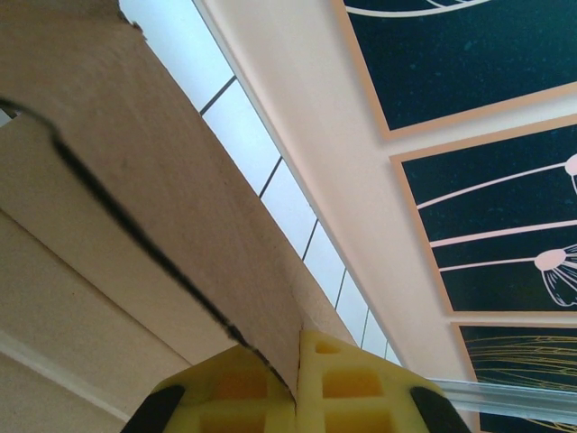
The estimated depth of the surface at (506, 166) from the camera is 37.8 cm.
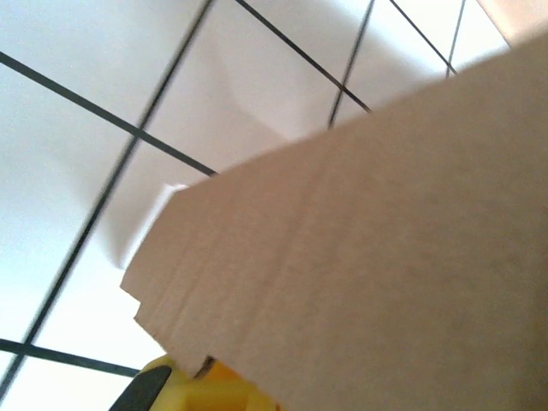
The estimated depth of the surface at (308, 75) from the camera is 21.7 cm.
